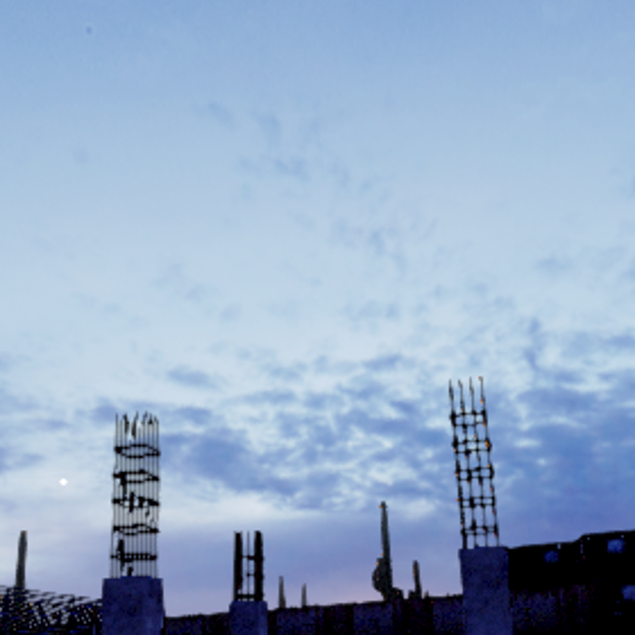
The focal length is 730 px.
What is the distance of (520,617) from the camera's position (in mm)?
32192

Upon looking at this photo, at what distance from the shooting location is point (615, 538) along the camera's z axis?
3502cm

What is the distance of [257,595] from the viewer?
14.4 m

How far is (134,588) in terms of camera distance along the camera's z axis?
9830mm
